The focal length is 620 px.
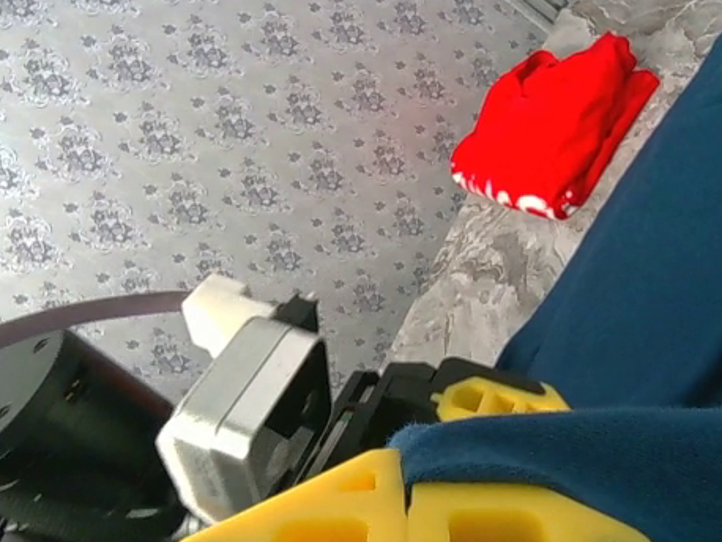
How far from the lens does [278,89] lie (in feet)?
2.458

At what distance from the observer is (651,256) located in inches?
16.95

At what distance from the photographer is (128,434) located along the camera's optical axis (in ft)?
0.726

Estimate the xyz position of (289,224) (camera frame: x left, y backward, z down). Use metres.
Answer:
(0.089, -0.780, -0.059)

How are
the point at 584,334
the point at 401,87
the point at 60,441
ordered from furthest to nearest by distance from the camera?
the point at 401,87 > the point at 584,334 > the point at 60,441

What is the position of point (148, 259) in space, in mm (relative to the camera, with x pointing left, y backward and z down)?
(248, -738, -15)

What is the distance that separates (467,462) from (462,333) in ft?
1.874

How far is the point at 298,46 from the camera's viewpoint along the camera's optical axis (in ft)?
2.454

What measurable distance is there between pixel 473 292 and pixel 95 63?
19.18 inches

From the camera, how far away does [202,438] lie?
15.5 cm

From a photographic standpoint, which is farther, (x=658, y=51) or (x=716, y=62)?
(x=658, y=51)

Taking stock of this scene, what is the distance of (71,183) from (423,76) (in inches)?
17.57

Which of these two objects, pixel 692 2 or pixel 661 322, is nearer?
pixel 661 322

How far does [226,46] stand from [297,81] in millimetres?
91

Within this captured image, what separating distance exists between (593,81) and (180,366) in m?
0.565

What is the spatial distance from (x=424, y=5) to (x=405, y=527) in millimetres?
812

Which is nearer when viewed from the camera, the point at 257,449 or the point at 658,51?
the point at 257,449

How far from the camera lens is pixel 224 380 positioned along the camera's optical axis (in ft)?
0.526

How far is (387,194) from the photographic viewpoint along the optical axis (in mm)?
812

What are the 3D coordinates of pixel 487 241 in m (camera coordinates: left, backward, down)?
(-0.141, -0.677, -0.033)

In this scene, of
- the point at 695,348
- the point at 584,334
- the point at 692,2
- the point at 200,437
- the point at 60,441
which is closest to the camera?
the point at 200,437

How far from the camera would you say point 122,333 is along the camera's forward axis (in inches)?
29.23

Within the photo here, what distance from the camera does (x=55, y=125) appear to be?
2.253 ft
